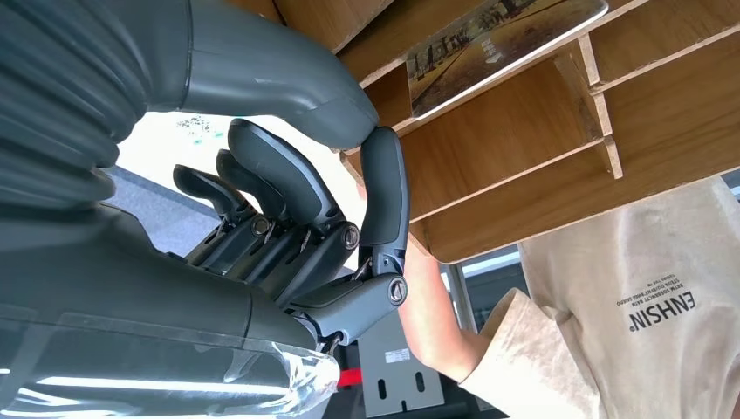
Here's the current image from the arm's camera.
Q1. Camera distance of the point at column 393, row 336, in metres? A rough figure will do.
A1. The depth is 0.73 metres.

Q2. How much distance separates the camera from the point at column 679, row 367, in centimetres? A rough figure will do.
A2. I'd estimate 39 centimetres.

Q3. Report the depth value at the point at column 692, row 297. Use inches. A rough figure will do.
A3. Somewhere near 16 inches.

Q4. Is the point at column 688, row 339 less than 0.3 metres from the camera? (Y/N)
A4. N

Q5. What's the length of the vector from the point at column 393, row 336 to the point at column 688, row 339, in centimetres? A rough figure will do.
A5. Straight line: 45 centimetres.

